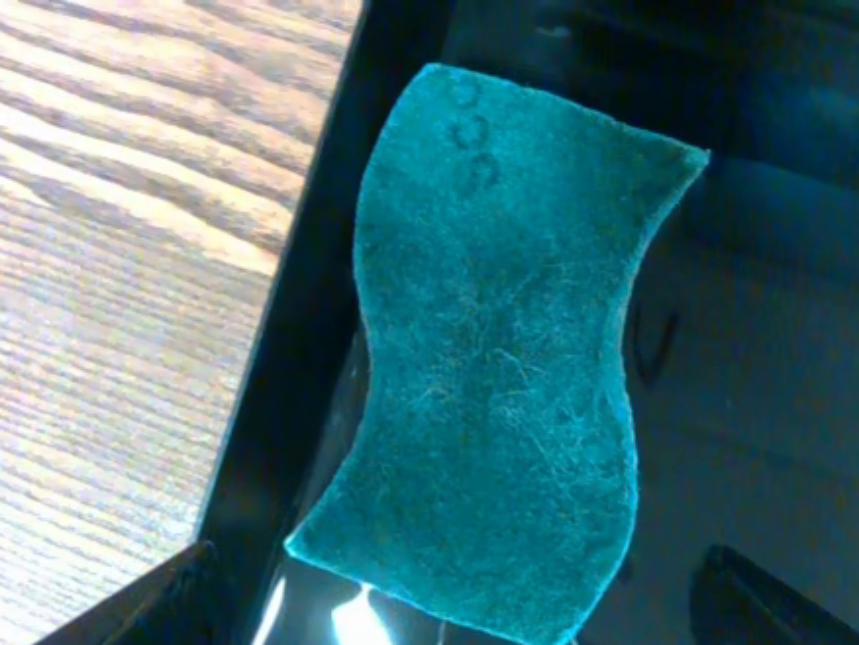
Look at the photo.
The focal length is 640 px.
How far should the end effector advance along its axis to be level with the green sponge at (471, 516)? Approximately 0.035 metres.
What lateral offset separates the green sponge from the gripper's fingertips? Roughly 0.003 metres to the right for the green sponge.
